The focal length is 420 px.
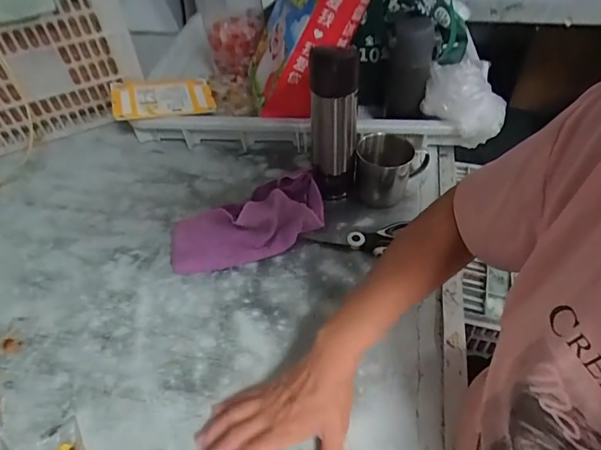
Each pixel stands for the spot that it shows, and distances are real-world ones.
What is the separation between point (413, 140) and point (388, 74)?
0.11 metres

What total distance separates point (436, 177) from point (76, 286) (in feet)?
1.83

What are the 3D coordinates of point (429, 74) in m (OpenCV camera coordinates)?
(0.191, -0.223, 0.617)

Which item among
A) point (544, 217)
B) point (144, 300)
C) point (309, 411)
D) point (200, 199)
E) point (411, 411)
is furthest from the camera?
point (200, 199)

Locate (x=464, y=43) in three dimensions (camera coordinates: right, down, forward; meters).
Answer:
(0.257, -0.284, 0.650)

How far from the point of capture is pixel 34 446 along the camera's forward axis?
0.43 m

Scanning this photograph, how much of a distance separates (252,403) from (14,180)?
64.2 centimetres

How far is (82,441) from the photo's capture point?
0.42 m

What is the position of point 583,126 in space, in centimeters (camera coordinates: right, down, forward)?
(18.4, -6.4, 26.9)

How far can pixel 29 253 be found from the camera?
624 millimetres

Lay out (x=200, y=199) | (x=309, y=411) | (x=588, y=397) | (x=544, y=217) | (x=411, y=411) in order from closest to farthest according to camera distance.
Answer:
(x=588, y=397)
(x=544, y=217)
(x=309, y=411)
(x=411, y=411)
(x=200, y=199)

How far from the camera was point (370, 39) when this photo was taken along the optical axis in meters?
0.62

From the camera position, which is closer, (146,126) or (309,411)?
(309,411)

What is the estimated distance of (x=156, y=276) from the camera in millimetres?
578

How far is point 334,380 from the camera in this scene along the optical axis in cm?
39.3

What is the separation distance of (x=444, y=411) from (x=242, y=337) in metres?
0.23

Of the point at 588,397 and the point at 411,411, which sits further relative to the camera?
the point at 411,411

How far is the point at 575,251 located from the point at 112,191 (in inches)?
26.70

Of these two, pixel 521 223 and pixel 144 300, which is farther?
pixel 144 300

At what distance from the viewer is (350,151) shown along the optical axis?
0.59 m

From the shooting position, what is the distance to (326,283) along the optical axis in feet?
1.79

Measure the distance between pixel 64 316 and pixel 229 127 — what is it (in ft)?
1.28

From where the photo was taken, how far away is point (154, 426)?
43.7 centimetres
